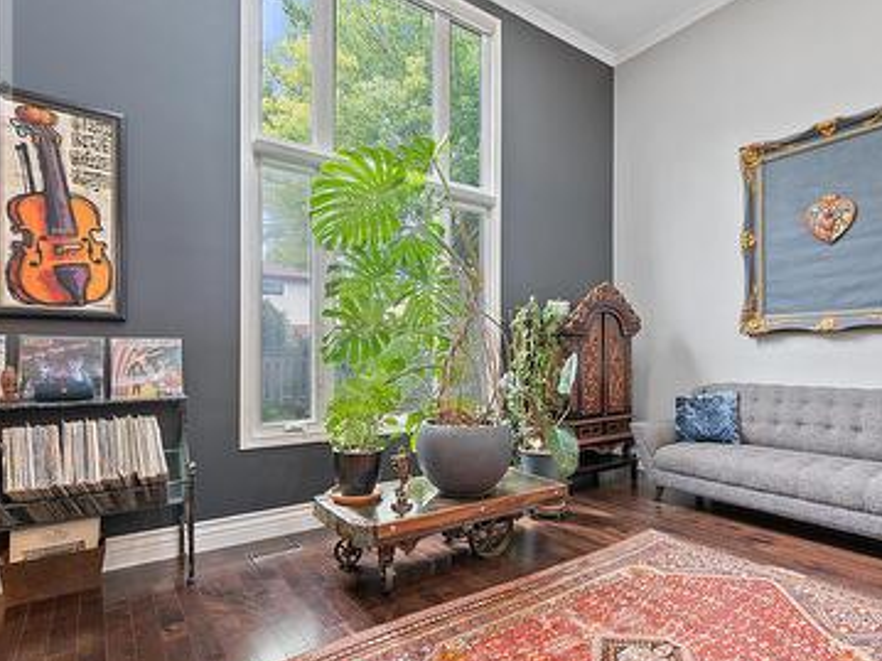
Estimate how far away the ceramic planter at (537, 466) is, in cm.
360.1
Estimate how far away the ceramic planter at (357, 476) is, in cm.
259.4
